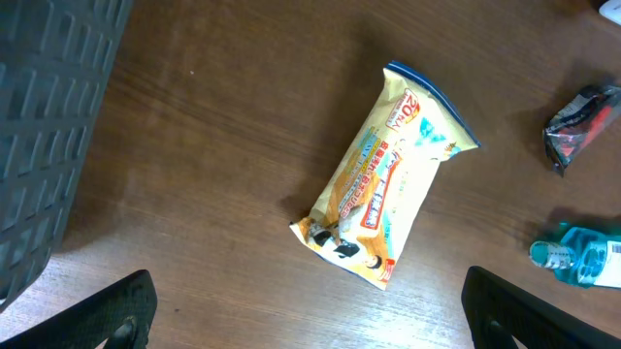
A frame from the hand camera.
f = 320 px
Q: Someone told to hand over the right one of the packet @ (414, 132) and the blue bottle @ (583, 258), as seen in this photo, gives the packet @ (414, 132). Was that wrong?
A: yes
Q: In the horizontal range covered by the packet @ (414, 132) and the blue bottle @ (583, 258), is the packet @ (414, 132) at the right or left end?
A: left
Q: If the picture were flipped upside down, would the packet @ (414, 132) be below the blue bottle @ (583, 258)?
A: yes
Q: Reading the photo as a north-up map, which of the blue bottle @ (583, 258) or the packet @ (414, 132) would you reach first when walking in from its northern edge?
A: the packet
